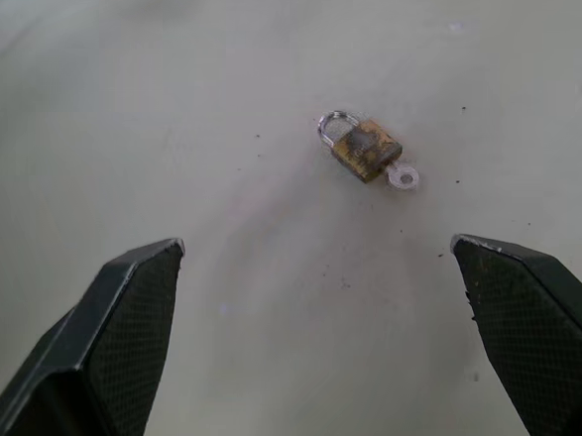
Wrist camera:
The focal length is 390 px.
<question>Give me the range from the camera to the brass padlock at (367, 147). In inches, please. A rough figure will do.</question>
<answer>The brass padlock at (367, 147) sits about 7 inches away.</answer>
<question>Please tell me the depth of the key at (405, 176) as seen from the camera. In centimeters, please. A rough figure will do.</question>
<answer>Maybe 17 centimeters.</answer>
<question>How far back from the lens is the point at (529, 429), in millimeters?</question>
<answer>About 72 millimeters.</answer>
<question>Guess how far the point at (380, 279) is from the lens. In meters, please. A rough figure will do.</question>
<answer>0.15 meters.</answer>
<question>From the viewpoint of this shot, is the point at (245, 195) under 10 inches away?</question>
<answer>Yep</answer>
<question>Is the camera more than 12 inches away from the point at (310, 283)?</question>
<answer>Nope</answer>
